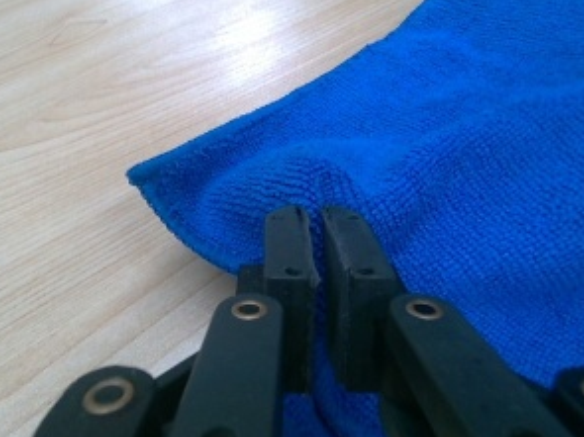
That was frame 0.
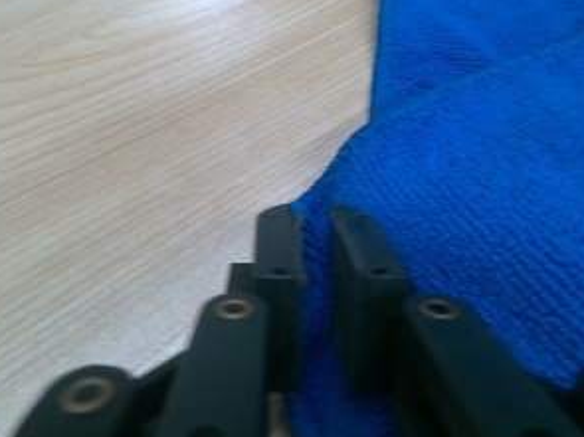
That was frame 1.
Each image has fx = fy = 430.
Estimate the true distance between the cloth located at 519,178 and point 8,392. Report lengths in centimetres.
13 centimeters.
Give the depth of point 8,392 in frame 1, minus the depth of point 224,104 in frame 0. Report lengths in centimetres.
-9 centimeters.
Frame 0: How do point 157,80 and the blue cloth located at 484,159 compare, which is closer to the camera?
The blue cloth located at 484,159.
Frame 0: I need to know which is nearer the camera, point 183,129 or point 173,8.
Point 183,129.
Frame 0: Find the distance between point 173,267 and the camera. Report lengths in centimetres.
14 centimeters.
